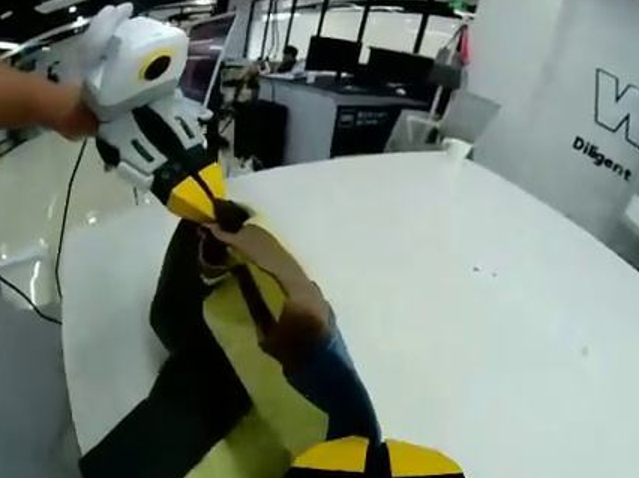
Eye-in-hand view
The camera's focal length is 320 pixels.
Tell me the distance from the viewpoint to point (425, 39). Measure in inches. Its depth is about 119.3 in.
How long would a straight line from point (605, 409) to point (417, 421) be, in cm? Close to 28.7 cm.
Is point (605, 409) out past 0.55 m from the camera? no
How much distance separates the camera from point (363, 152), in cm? That's 239.9 cm.
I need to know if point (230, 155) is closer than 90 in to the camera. no
